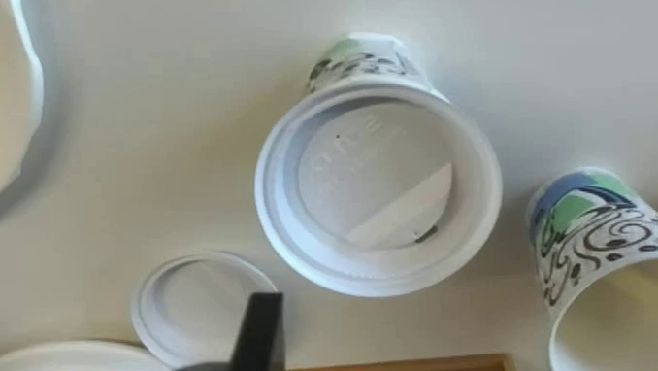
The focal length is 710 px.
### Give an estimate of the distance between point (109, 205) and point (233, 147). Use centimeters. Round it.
8 centimetres

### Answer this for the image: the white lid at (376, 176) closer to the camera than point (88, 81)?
yes

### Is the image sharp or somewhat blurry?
Somewhat soft and blurry

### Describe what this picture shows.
Patterned paper cups and round white lids or dishes sit on a pale surface, with a dark object poking in at the bottom edge.

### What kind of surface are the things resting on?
A plain, pale, smooth surface

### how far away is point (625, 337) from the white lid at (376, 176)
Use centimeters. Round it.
16 centimetres

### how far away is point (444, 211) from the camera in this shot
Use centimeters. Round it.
28 centimetres

